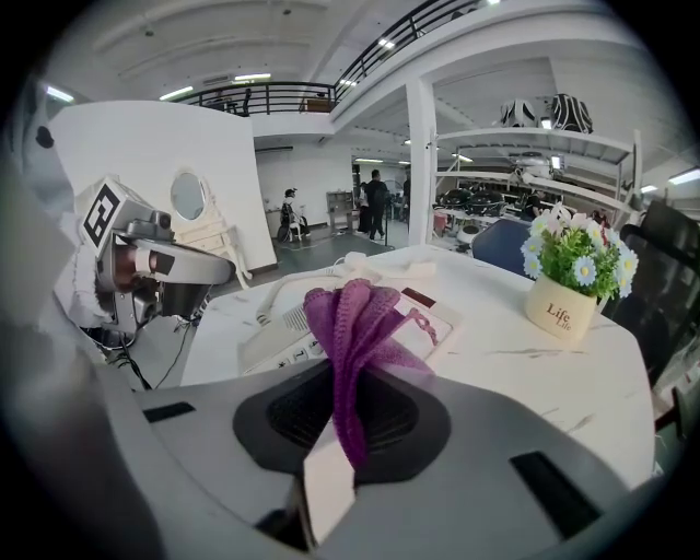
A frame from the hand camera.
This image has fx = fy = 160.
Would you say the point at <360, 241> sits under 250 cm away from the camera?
Nope.

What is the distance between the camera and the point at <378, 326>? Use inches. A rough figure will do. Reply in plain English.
Looking through the camera, the point at <378, 326> is about 3 in away.

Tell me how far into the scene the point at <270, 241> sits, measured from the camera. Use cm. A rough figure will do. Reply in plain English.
In this image, the depth of the point at <270, 241> is roughly 216 cm.

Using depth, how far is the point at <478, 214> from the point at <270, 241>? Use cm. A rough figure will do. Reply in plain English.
A string stretched from the point at <478, 214> to the point at <270, 241> would measure 250 cm.

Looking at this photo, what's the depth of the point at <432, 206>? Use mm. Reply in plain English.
The point at <432, 206> has a depth from the camera of 1716 mm.

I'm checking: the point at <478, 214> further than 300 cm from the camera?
Nope.

